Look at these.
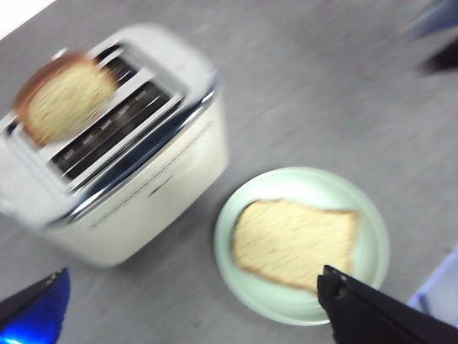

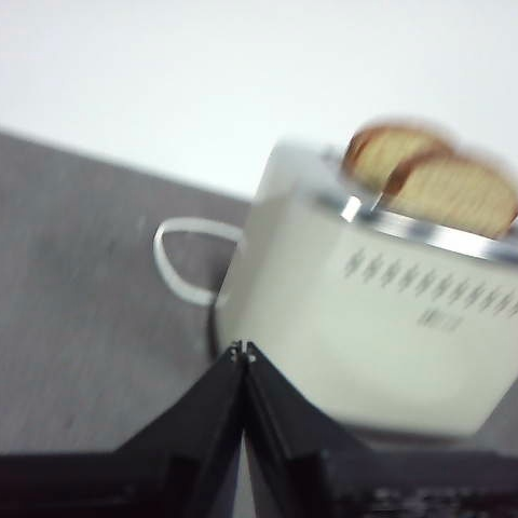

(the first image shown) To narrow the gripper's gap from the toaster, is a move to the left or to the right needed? left
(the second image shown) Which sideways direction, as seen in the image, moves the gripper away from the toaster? left
